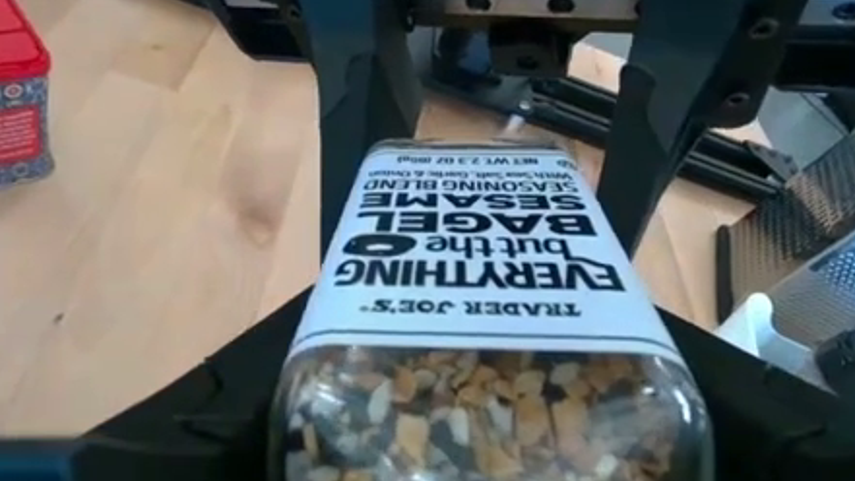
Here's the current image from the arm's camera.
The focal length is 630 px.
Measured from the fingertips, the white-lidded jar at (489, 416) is 5.0 centimetres away.
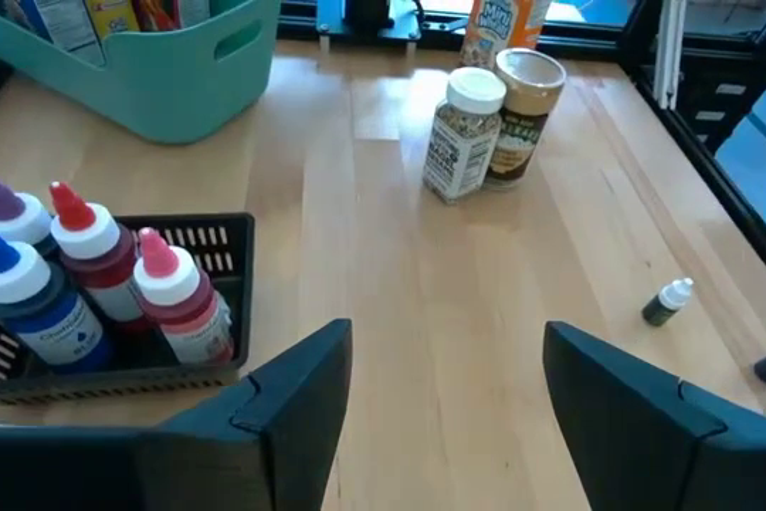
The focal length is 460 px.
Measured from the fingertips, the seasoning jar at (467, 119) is 27.7 centimetres away.
